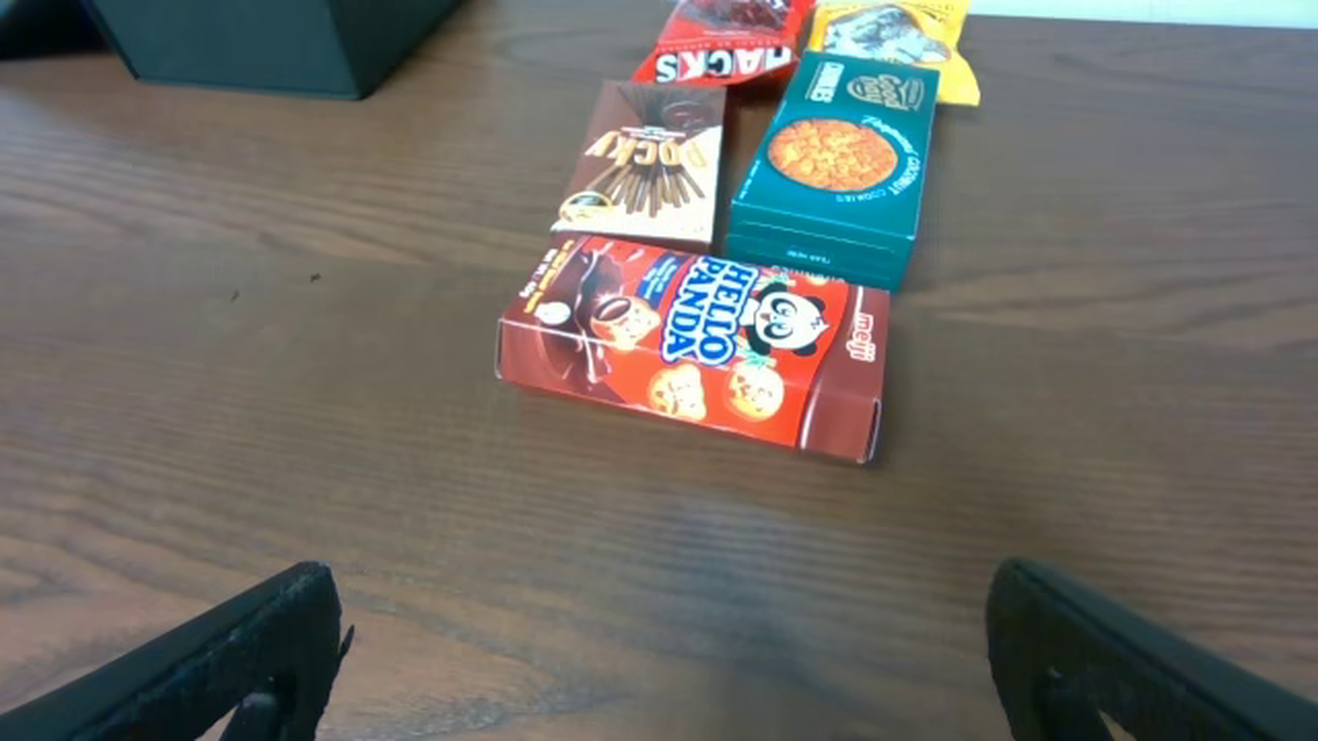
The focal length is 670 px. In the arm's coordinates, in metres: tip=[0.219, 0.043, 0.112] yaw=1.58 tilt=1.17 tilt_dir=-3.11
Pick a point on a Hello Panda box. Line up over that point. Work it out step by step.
Hello Panda box: at (715, 342)
Spot straight below the gripper: below the image
Error right in the image ≈ 0.018 m
Error up in the image ≈ 0.134 m
Image right, in the arm's axes = (cos(yaw), sin(yaw)) = (cos(1.58), sin(1.58)) = (-0.009, 1.000)
Image up, in the arm's axes = (-sin(yaw), cos(yaw)) = (-1.000, -0.009)
Move = error right × image right + error up × image up = 0.018 × (-0.009, 1.000) + 0.134 × (-1.000, -0.009) = (-0.134, 0.017) m
Target = tip + move = (0.219, 0.043) + (-0.134, 0.017) = (0.085, 0.060) m
Distance to move = √((-0.134)² + 0.017²) = 0.135 m
Lined up to begin with (within 0.02 m)? 0.135 ≥ 0.02, so no
